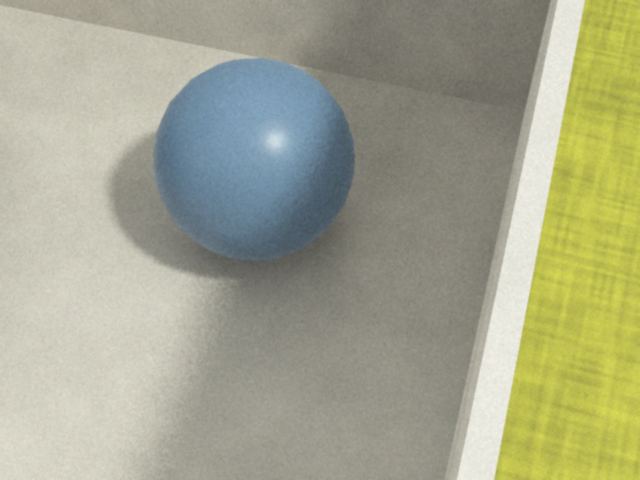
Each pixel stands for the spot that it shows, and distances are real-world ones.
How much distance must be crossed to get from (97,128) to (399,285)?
0.431 ft

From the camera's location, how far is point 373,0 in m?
0.417

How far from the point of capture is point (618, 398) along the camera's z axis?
1.214 feet

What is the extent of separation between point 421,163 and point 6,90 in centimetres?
16.2

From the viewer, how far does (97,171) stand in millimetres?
419

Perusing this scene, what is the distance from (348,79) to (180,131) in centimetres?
11.2

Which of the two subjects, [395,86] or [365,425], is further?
[395,86]

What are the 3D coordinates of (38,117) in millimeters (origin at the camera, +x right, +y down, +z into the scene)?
(-107, -46, 435)

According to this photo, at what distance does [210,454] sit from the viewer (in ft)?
1.156

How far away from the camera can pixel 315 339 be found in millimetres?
378

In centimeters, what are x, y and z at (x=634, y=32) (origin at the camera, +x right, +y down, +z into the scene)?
(13.0, -8.6, 47.3)

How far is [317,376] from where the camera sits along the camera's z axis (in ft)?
1.212

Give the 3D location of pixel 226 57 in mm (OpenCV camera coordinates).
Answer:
(-37, -73, 456)

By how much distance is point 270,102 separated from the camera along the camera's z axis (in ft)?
1.153

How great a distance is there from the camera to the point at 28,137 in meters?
0.429

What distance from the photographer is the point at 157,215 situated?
1.337 feet

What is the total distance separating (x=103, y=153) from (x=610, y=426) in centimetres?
20.4

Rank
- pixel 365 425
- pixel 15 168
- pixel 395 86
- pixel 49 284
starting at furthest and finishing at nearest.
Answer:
pixel 395 86 > pixel 15 168 > pixel 49 284 > pixel 365 425

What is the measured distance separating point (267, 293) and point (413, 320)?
50 mm

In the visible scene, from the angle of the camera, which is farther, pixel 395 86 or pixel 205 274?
pixel 395 86

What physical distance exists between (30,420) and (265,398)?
0.242ft

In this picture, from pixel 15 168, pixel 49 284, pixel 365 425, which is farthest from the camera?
pixel 15 168
